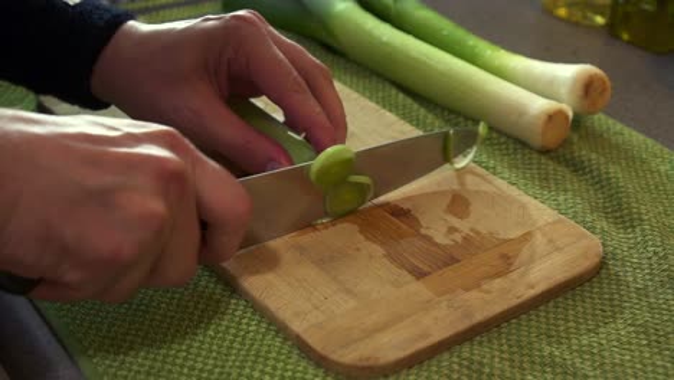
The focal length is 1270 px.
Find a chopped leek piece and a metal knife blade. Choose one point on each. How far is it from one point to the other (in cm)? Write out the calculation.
Chopped leek piece: at (349, 195), depth ≈ 71.9 cm
Metal knife blade: at (378, 163), depth ≈ 72.9 cm
Gap in the image plane ≈ 2.5 cm
Depth gap = 72.9 - 71.9 = 1.0 cm
Distance = sqrt(gap in the image plane^2 + depth gap^2) = sqrt(2.5^2 + 1.0^2) = 2.7 cm
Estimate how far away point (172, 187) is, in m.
0.59
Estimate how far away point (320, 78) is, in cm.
75.2
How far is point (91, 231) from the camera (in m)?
0.57
